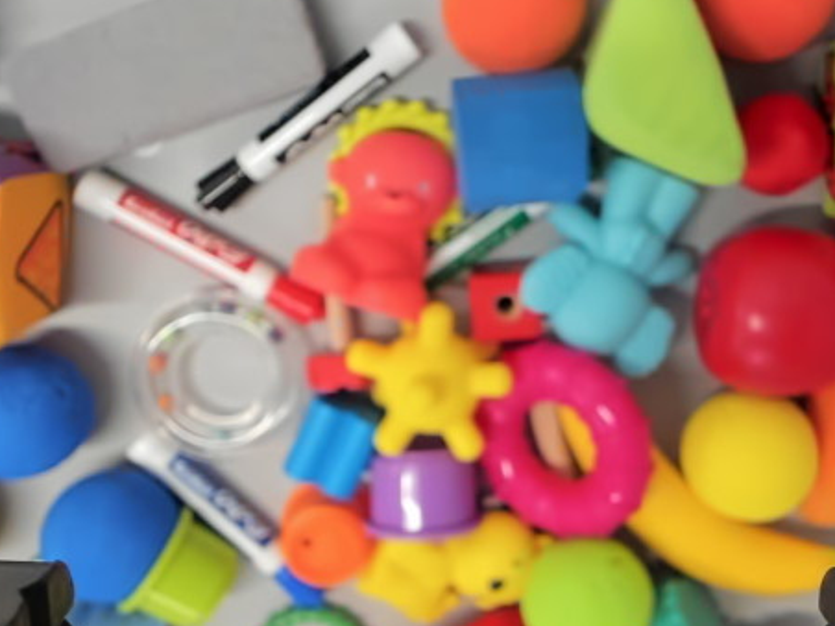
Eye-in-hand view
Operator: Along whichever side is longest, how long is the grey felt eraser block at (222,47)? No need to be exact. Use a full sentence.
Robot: The longest side of the grey felt eraser block at (222,47) is approximately 13 cm.
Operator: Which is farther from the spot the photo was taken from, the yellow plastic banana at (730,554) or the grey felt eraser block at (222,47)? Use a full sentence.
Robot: Of the yellow plastic banana at (730,554) and the grey felt eraser block at (222,47), the one with the larger depth is the yellow plastic banana.
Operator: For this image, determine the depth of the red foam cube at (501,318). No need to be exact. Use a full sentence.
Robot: The z-distance from the camera to the red foam cube at (501,318) is 42 cm.
